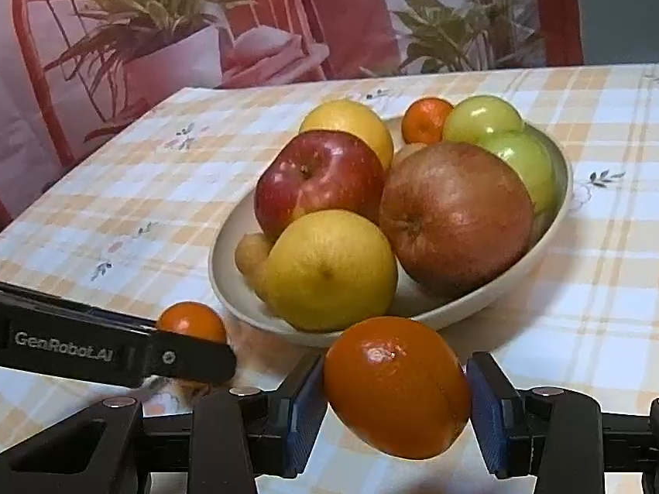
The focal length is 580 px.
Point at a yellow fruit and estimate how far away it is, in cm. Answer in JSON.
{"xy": [331, 270], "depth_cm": 22.1}
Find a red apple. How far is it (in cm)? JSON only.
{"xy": [327, 169], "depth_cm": 27.5}
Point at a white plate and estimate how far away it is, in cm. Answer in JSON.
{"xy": [460, 309], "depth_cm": 22.4}
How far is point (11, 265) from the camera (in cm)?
44.2
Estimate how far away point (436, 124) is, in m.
0.34
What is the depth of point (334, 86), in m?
0.56
